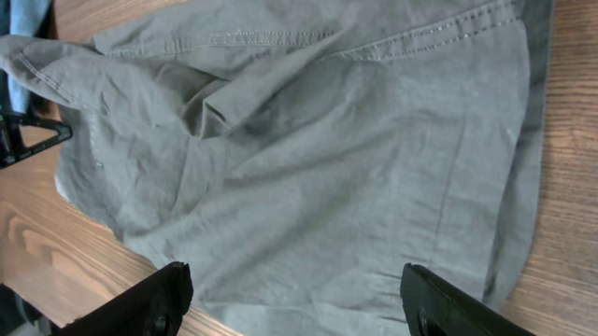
<question>Looking at this frame, how far are the fingertips from the grey cloth located at (300, 154)? Reply in plain English.</question>
<answer>The straight-line distance between the gripper tips and the grey cloth located at (300, 154) is 142 mm.</answer>
